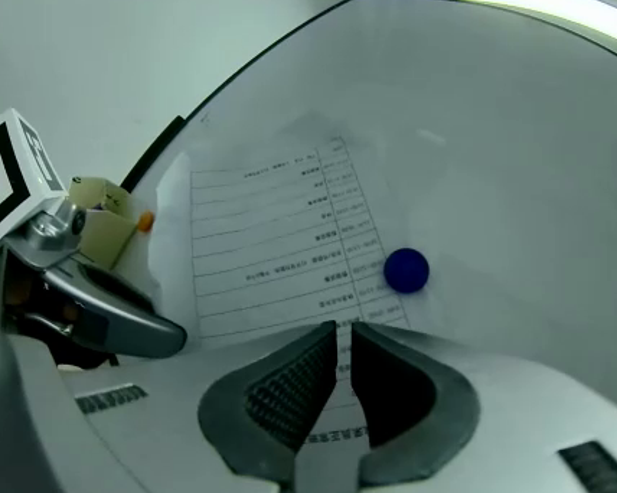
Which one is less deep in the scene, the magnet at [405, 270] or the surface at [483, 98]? magnet at [405, 270]
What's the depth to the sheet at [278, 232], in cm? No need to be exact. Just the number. 18
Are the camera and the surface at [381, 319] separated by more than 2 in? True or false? True.
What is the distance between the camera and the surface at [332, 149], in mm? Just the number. 192
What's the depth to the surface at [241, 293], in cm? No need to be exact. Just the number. 17
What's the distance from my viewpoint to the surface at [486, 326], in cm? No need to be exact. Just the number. 11
